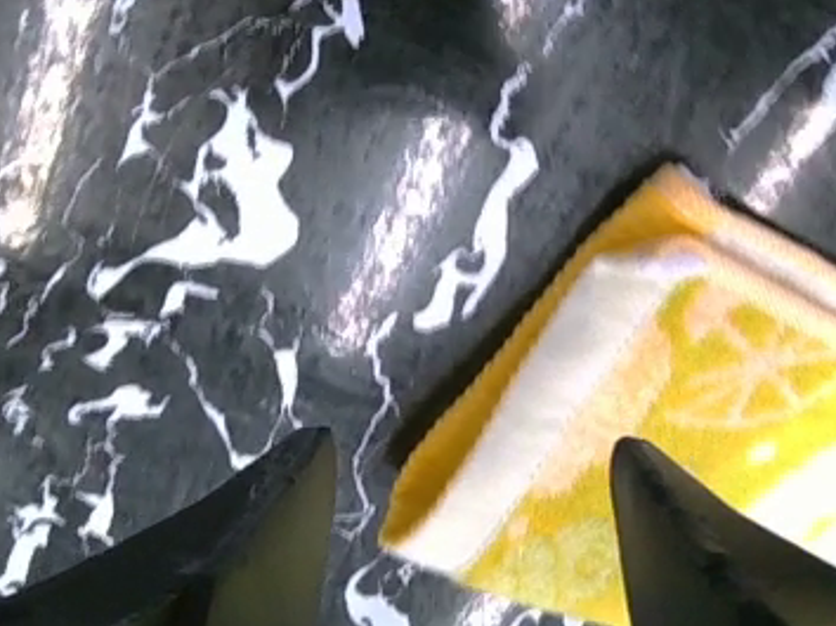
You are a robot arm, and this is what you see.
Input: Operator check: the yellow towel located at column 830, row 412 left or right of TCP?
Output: Hmm, right.
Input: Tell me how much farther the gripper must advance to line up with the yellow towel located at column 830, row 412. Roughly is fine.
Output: About 0.06 m.
